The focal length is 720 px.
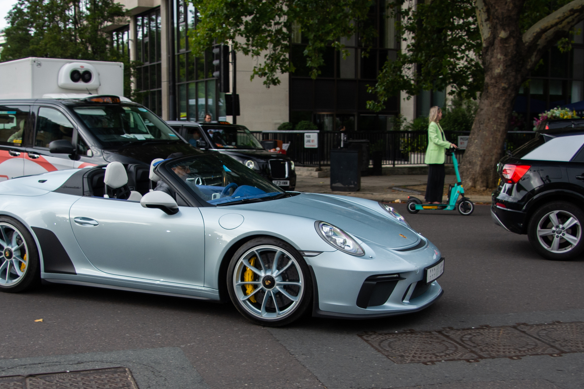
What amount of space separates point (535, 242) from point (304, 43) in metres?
23.6

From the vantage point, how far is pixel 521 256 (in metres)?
8.71

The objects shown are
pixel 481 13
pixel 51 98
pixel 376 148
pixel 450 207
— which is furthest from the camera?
pixel 376 148

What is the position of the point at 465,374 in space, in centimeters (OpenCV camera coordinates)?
(102, 107, 440)

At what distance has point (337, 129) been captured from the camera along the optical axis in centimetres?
3092

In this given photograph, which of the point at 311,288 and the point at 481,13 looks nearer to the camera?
the point at 311,288

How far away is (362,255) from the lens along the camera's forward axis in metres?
5.14

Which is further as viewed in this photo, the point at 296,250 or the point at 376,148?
the point at 376,148

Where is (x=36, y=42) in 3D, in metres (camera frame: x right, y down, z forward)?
(-12.71, -7.59, 35.03)

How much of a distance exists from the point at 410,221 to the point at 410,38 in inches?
506

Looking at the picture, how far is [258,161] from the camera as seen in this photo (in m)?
15.1

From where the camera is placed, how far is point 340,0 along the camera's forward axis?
17973 mm

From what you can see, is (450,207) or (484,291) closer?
(484,291)

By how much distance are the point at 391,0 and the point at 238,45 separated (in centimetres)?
1596

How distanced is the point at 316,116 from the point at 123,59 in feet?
34.7

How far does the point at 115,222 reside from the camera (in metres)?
5.75

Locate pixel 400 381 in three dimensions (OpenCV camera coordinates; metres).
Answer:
(0.63, 1.08, 4.26)

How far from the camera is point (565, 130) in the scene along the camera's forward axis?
8836 mm

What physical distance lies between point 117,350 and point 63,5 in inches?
1323

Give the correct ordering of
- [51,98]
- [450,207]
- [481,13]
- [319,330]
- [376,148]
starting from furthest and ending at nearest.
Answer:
[376,148] → [481,13] → [450,207] → [51,98] → [319,330]

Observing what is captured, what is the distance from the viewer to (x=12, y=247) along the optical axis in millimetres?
6265

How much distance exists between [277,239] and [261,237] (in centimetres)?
13

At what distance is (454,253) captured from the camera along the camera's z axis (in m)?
8.76
